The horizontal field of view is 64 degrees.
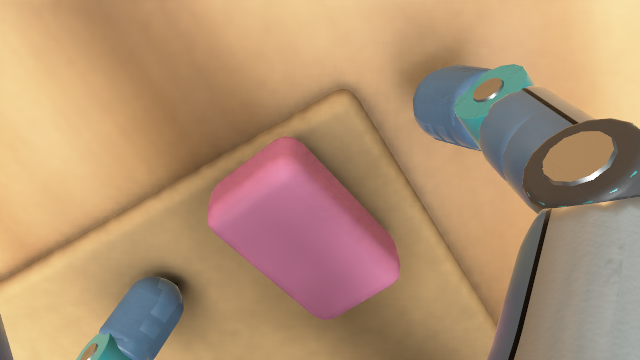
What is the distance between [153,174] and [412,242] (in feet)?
0.230

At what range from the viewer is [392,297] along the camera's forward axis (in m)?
0.149

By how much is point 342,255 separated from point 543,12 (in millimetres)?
70

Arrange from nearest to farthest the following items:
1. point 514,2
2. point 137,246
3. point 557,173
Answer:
point 557,173 < point 514,2 < point 137,246

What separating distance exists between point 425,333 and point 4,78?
132 mm

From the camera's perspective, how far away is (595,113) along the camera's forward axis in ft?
0.417

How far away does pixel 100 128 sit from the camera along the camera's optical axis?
0.126 m

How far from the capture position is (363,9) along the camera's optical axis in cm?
11.2

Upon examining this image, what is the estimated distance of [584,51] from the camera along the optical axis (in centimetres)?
11.9

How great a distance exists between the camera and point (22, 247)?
5.74 inches

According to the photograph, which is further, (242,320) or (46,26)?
(242,320)

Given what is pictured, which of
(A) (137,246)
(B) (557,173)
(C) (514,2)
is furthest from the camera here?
(A) (137,246)

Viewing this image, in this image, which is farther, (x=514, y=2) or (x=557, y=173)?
(x=514, y=2)

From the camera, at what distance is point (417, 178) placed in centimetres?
13.6

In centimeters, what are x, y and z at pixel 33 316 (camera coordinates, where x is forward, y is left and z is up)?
(14.9, 8.3, -3.9)

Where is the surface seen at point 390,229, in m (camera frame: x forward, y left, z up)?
(0.135, -0.018, -0.013)

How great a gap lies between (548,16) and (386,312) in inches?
3.52

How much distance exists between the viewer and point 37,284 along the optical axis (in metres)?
0.143

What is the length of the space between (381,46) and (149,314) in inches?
3.40

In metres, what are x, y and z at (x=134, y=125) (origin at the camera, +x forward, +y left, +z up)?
(0.126, 0.045, 0.013)

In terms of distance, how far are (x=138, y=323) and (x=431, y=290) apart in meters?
0.079

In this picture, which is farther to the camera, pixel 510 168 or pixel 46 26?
pixel 46 26

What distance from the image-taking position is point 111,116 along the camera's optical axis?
4.91 inches
